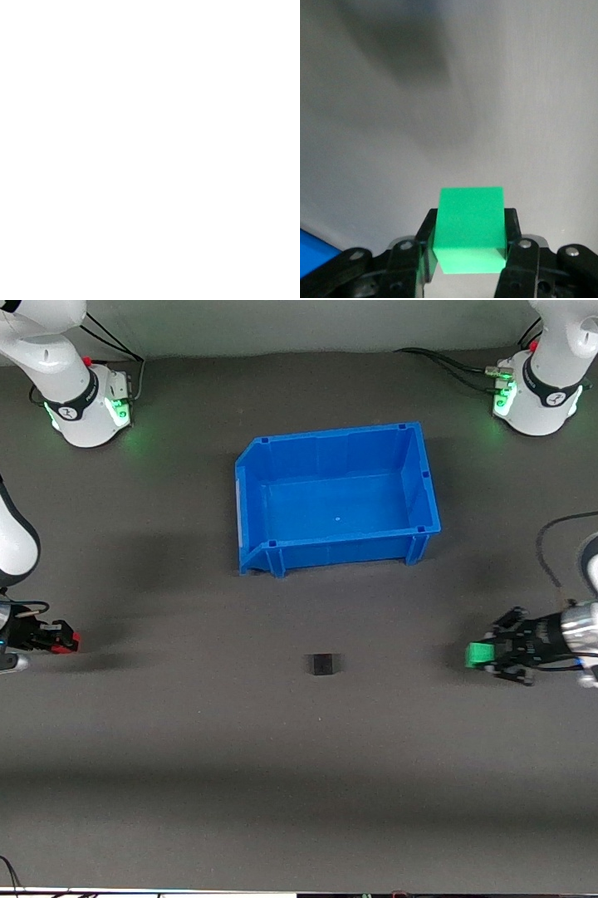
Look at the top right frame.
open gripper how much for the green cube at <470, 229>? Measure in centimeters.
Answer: 3.4 centimetres
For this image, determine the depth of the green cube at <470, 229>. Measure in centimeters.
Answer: 12.9 centimetres
